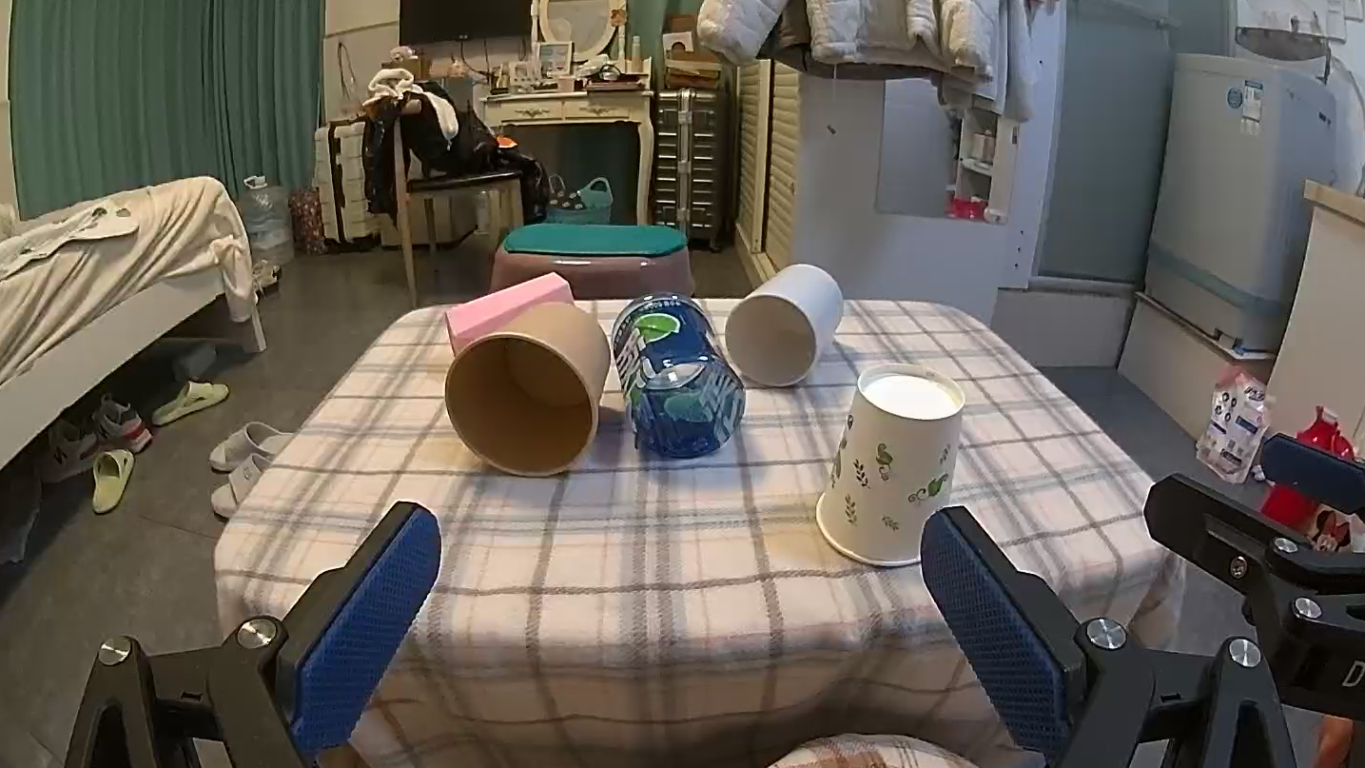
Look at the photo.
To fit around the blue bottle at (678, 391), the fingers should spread 6.1 cm.
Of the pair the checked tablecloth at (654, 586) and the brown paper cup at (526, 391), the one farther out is the brown paper cup.
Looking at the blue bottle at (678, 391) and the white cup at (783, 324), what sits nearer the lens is the blue bottle.
